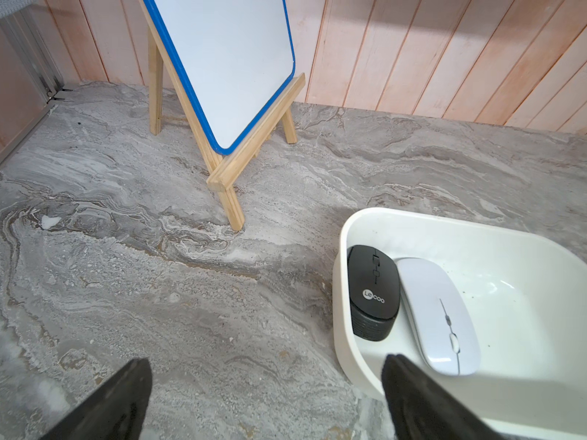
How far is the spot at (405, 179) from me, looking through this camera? 393 millimeters
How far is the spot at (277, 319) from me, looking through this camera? 243 millimeters
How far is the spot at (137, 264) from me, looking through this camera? 247 millimeters
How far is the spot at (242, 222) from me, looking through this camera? 290 millimeters
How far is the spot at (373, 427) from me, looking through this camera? 210 millimeters
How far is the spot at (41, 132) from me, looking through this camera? 330 millimeters
